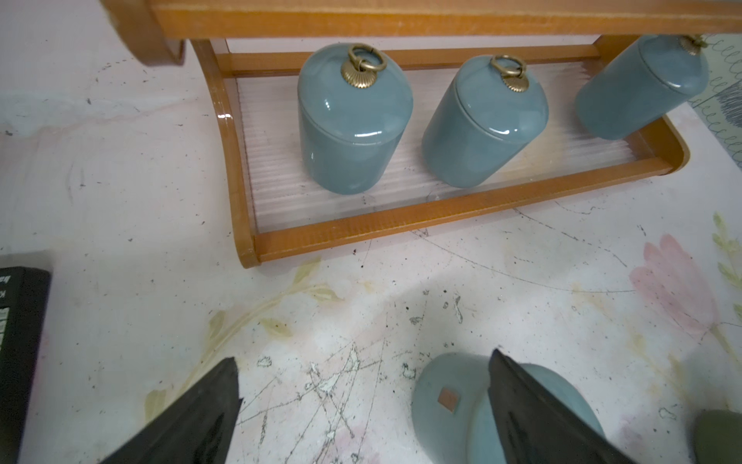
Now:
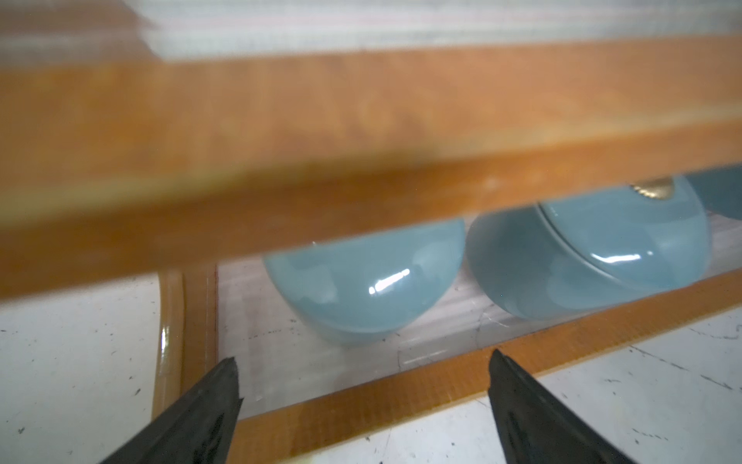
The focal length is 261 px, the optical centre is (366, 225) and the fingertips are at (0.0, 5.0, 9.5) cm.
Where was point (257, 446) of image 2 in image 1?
[291, 241]
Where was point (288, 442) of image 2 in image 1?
[308, 239]
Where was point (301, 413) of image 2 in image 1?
[315, 227]
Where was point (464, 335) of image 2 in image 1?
[418, 199]
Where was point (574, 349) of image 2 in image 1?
[482, 204]
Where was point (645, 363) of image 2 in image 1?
[530, 224]
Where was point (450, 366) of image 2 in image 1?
[406, 210]
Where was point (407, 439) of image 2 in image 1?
[378, 254]
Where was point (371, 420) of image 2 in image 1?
[357, 232]
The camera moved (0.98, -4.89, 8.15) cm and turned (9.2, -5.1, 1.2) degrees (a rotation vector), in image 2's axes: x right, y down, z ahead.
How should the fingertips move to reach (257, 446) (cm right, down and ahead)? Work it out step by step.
Match in image 1: (291, 241)
Lens distortion: small, but non-square pixels can throw off triangulation
Estimated depth ≈ 11.7 cm
Right of the camera ≈ -4.9 cm
Down from the camera ≈ 9.3 cm
From the fingertips = (right, down, depth) - fingertips = (-4.9, 9.3, 11.7) - (0.0, 5.0, 9.5) = (-4.9, 4.3, 2.2) cm
Would the fingertips close on that exact spot? no
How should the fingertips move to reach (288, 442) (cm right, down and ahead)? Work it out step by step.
Match in image 1: (308, 239)
Lens distortion: small
Corrected for the turn = (308, 239) rotated by (-9.2, 5.1, -1.2) degrees = (332, 282)
Parallax in y = 282 - 442 = -160 px
Pixels from centre = 282 - 225 = 57 px
Depth = (focal length * move down - pixels from centre * move ahead) / parallax = (261 * (-4.89) - 57 * 8.15) / (-160) = (-1276.29 - 464.55) / (-160) = -1740.84 / (-160) = 10.9 cm
Right of the camera ≈ -3.3 cm
Down from the camera ≈ 8.5 cm
From the fingertips = (right, down, depth) - fingertips = (-3.3, 8.5, 10.9) - (0.0, 5.0, 9.5) = (-3.3, 3.5, 1.4) cm
Would the fingertips close on that exact spot? no
